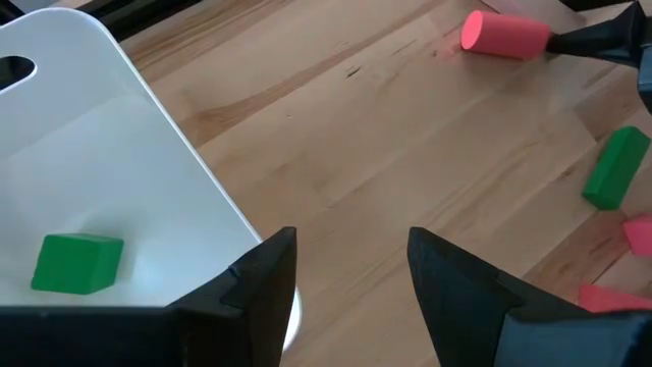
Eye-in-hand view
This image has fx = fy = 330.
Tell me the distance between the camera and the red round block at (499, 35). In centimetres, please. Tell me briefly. Estimated at 26.4 centimetres.
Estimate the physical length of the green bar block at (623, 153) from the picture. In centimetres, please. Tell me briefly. Maybe 7.8 centimetres.
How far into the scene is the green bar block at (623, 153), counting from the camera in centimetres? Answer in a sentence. The depth is 28.0 centimetres.
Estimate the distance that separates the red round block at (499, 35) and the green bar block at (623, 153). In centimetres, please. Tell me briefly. About 14.9 centimetres apart.
